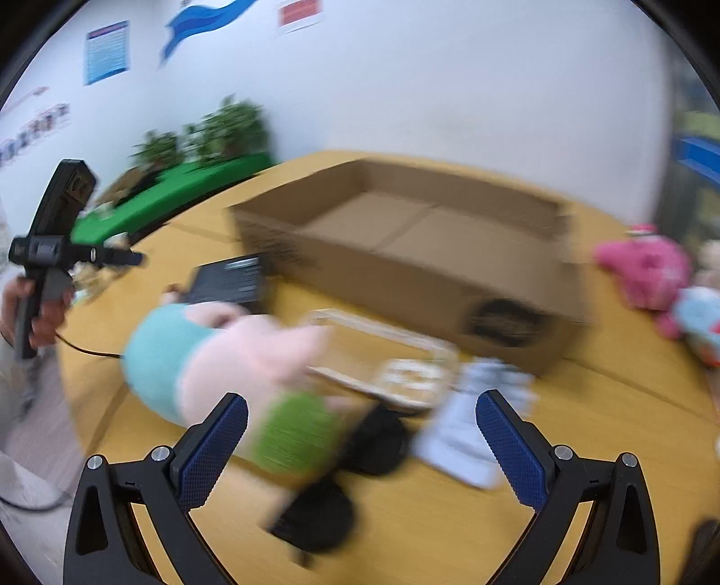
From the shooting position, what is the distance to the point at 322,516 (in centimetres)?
13.5

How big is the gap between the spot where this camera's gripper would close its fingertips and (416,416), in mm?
88

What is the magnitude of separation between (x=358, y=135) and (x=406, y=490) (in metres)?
1.044

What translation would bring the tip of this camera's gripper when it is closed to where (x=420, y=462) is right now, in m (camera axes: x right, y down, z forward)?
(0.040, 0.072, 0.038)

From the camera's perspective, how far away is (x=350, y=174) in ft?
1.644

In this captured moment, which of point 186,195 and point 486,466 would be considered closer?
point 486,466

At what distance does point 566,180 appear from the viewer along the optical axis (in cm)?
65.1

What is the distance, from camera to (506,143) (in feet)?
2.239

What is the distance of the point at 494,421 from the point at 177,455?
10.9cm

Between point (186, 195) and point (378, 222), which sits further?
point (186, 195)

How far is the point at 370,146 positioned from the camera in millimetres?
891

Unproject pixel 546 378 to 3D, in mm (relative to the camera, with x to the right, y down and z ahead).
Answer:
(159, 62, 193)

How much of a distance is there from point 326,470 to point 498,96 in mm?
979

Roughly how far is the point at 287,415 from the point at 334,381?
0.082 metres

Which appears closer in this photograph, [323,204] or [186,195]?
[323,204]

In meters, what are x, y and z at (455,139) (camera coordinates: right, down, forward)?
(0.308, -0.550, 0.752)

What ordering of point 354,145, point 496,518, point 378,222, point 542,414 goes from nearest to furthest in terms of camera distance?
point 496,518 → point 542,414 → point 378,222 → point 354,145

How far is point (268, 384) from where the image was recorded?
0.146 metres

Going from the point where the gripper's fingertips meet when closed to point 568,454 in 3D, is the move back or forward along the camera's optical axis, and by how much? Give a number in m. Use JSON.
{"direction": "back", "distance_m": 0.073}

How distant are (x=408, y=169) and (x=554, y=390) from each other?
0.439m

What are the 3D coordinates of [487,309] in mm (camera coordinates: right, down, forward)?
(99, 3, 201)

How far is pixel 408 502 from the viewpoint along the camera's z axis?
146mm

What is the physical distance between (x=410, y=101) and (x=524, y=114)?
0.379 metres

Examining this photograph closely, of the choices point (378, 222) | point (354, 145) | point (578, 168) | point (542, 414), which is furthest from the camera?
point (354, 145)

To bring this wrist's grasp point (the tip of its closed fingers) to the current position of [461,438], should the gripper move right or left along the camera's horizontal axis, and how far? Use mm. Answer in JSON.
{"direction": "right", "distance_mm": 68}

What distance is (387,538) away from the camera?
0.129 m

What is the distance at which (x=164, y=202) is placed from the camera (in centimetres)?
87.6
